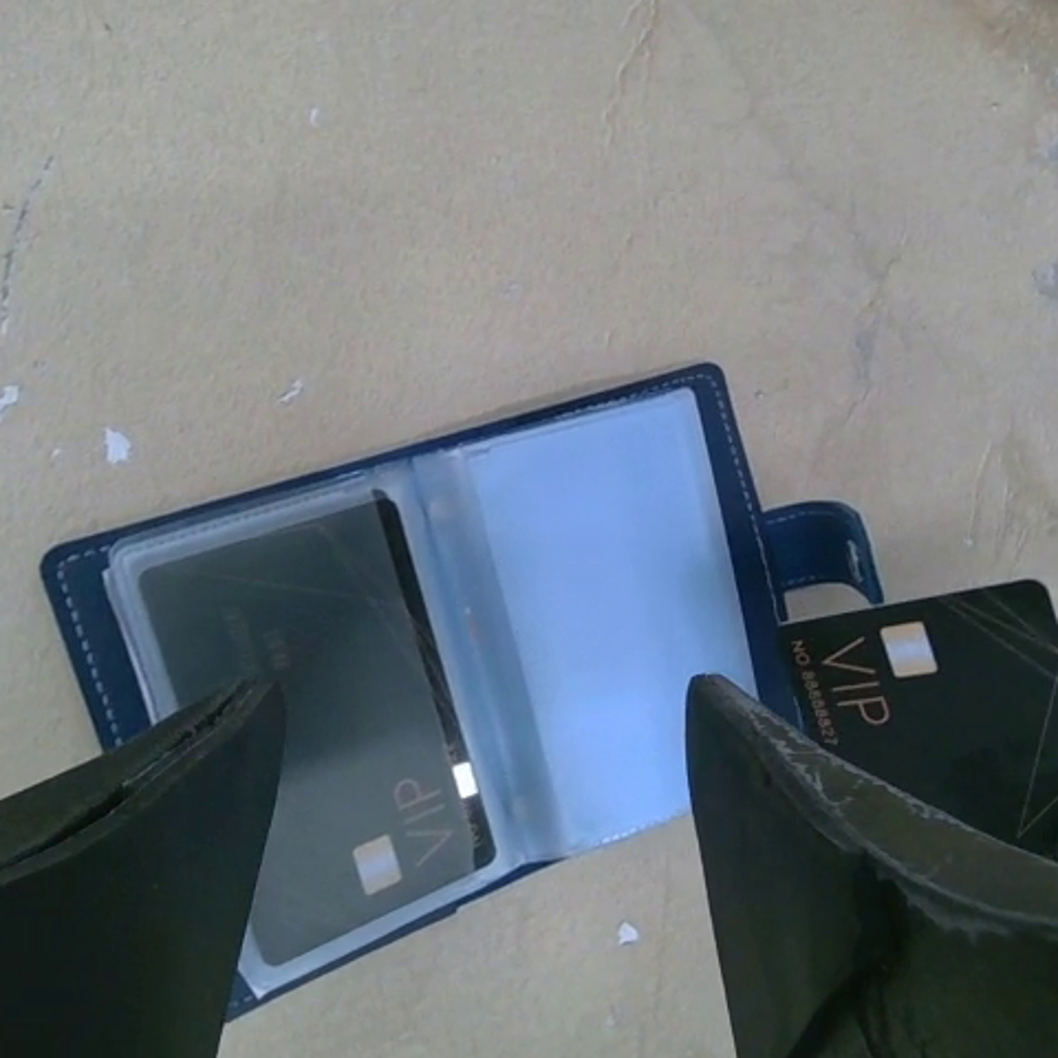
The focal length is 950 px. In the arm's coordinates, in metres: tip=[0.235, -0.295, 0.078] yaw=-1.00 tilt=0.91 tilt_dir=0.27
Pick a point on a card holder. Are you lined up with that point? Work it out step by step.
Card holder: pixel (479, 589)
Going straight down, the gripper lands at: (398, 661)
Gap right in the picture ≈ 0.018 m
Gap up in the picture ≈ 0.016 m
Picture right, in the arm's axes = (cos(yaw), sin(yaw)) = (cos(-1.00), sin(-1.00)) = (0.540, -0.841)
Picture up, in the arm's axes = (-sin(yaw), cos(yaw)) = (0.841, 0.540)
Move = gap right * picture right + gap up * picture up = 0.018 * (0.540, -0.841) + 0.016 * (0.841, 0.540) = (0.023, -0.006) m
Target = tip + move = (0.235, -0.295) + (0.023, -0.006) = (0.258, -0.301) m
Distance to move = sqrt(0.023^2 + (-0.006)^2) = 0.024 m
Lined up (within 0.02 m)? 0.024 >= 0.02, so no
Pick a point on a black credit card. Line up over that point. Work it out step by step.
Black credit card: pixel (292, 607)
Going straight down, the gripper lands at: (398, 661)
Gap right in the picture ≈ -0.022 m
Gap up in the picture ≈ 0.012 m
Picture right, in the arm's axes = (cos(yaw), sin(yaw)) = (cos(-1.00), sin(-1.00)) = (0.540, -0.841)
Picture up, in the arm's axes = (-sin(yaw), cos(yaw)) = (0.841, 0.540)
Move = gap right * picture right + gap up * picture up = -0.022 * (0.540, -0.841) + 0.012 * (0.841, 0.540) = (-0.002, 0.025) m
Target = tip + move = (0.235, -0.295) + (-0.002, 0.025) = (0.233, -0.270) m
Distance to move = sqrt((-0.002)^2 + 0.025^2) = 0.025 m
Already lined up (within 0.02 m)? 0.025 >= 0.02, so no
